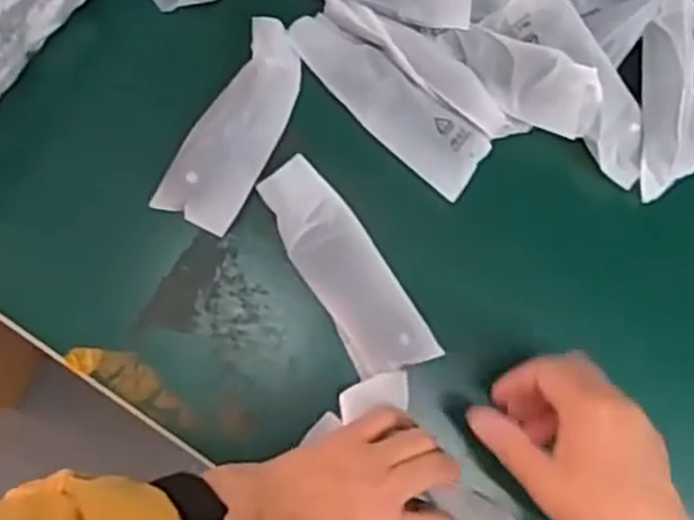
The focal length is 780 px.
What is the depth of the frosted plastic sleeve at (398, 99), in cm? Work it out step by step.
Opposite edges: (291, 25), (473, 174)
Real size ≈ 16.2 cm
Size in the image = sqrt((473 - 291)^2 + (174 - 25)^2) = 235 px
Distance from the camera = focal length * real size / size in the image = 780 * 16.2 / 235 = 53.8 cm
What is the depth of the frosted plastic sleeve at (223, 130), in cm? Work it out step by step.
Opposite edges: (289, 38), (185, 220)
Real size ≈ 14.4 cm
Size in the image = sqrt((289 - 185)^2 + (220 - 38)^2) = 210 px
Distance from the camera = focal length * real size / size in the image = 780 * 14.4 / 210 = 53.5 cm
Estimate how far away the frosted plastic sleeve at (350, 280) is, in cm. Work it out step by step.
Opposite edges: (279, 167), (405, 370)
Real size ≈ 15.7 cm
Size in the image = sqrt((405 - 279)^2 + (370 - 167)^2) = 239 px
Distance from the camera = focal length * real size / size in the image = 780 * 15.7 / 239 = 51.2 cm
